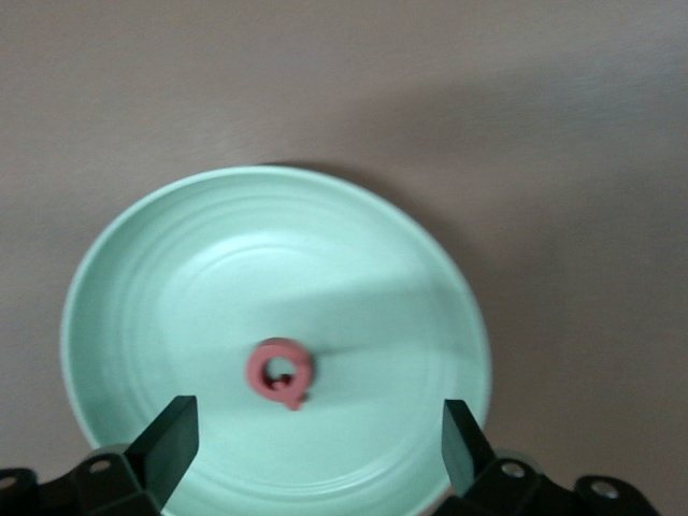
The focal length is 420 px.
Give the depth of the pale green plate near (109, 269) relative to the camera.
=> 19.2 centimeters
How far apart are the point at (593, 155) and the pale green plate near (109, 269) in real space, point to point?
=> 22.7 centimeters
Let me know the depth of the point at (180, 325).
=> 21.3 centimeters
